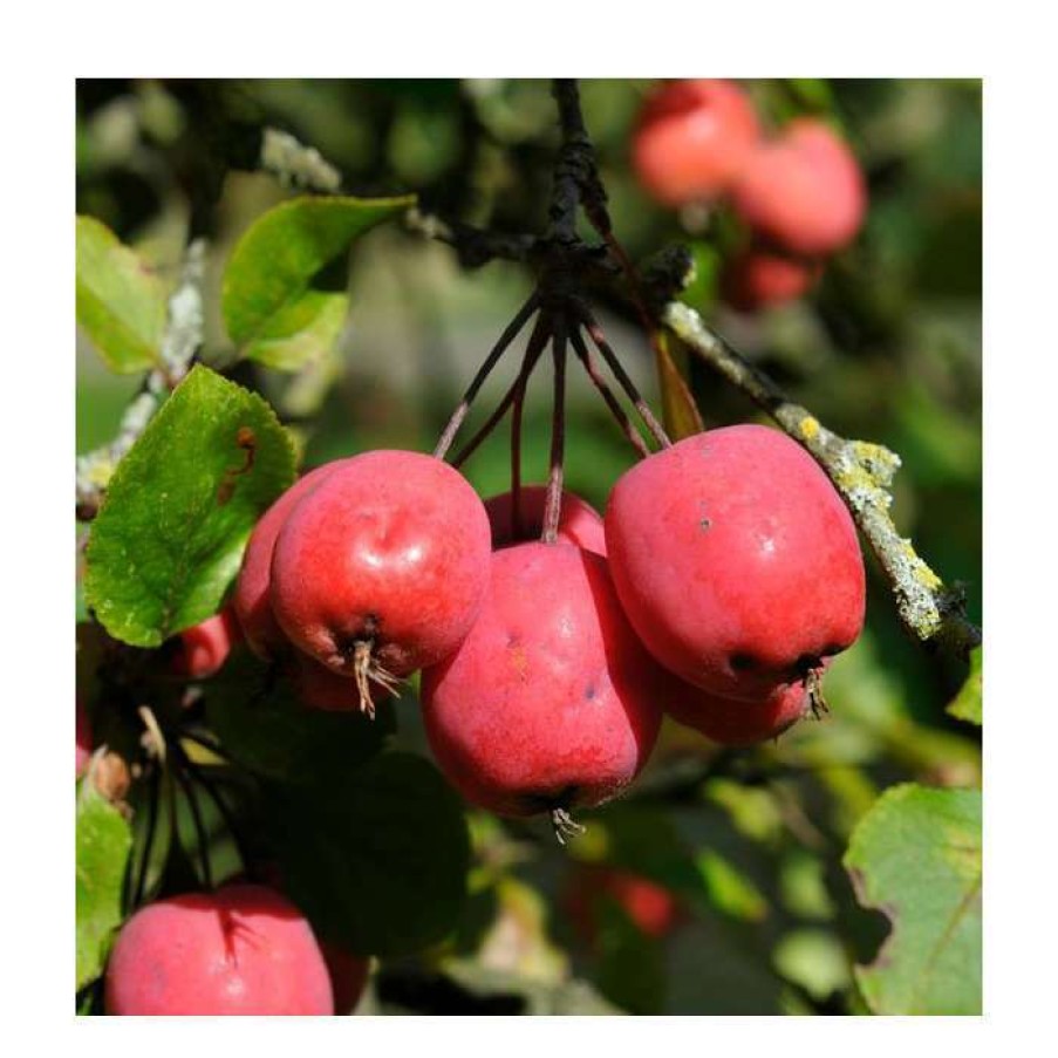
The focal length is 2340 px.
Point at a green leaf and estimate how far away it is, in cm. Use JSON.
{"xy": [185, 509], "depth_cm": 32.1}
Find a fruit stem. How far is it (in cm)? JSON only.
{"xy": [557, 435], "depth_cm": 31.3}
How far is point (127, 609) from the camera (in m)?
0.327
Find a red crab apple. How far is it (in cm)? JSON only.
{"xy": [544, 690], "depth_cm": 29.0}
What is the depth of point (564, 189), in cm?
33.0
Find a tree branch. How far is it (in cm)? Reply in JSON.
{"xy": [850, 480], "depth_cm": 30.7}
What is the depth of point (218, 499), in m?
0.325
